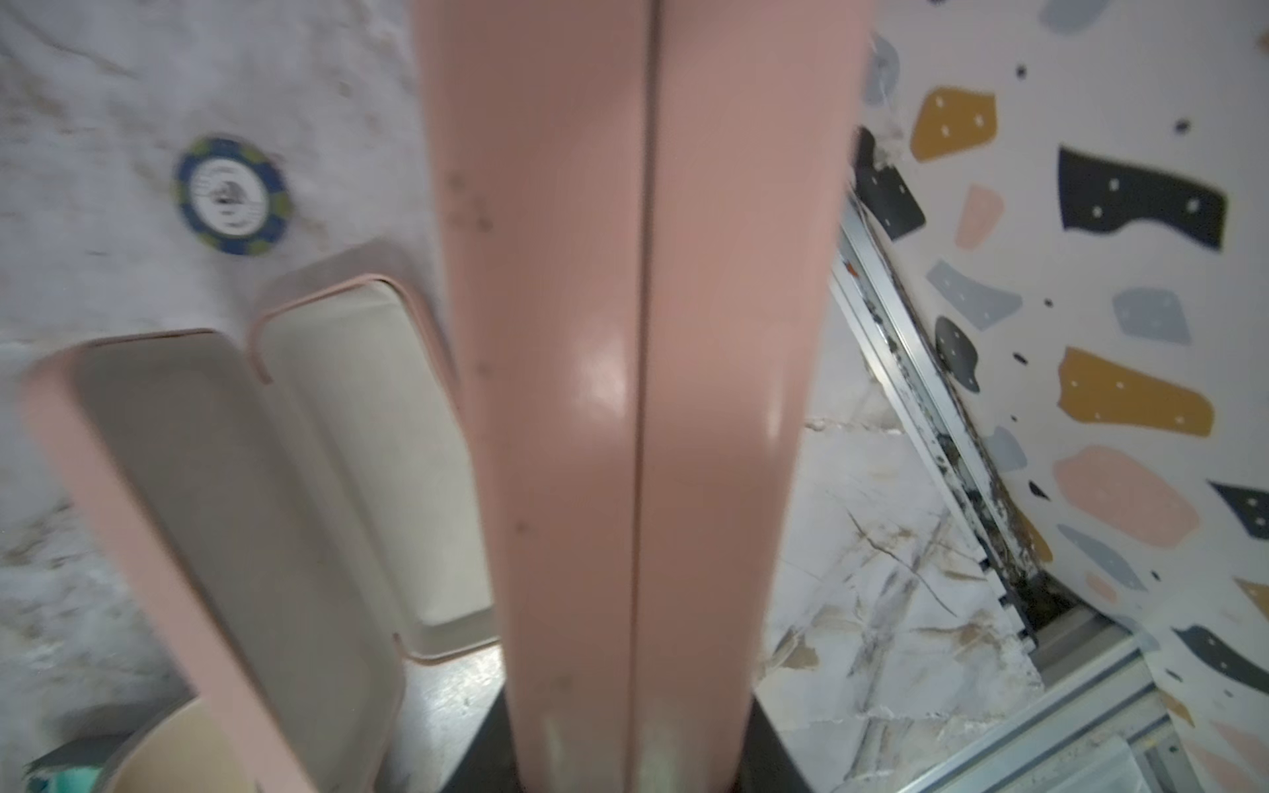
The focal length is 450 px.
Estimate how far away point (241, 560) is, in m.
0.143
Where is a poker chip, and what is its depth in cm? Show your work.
Position in the image: (233, 196)
Endpoints: (200, 239), (264, 154)
Apparent size = sqrt((264 - 200)**2 + (239 - 154)**2) = 106 px
Real size ~ 4.2 cm
Distance from the camera = focal length * real size / apparent size = 450 * 4.2 / 106 = 17.8 cm
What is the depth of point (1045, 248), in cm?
16.9
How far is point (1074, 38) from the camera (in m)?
0.125
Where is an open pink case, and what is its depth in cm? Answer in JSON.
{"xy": [240, 480], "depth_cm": 15.6}
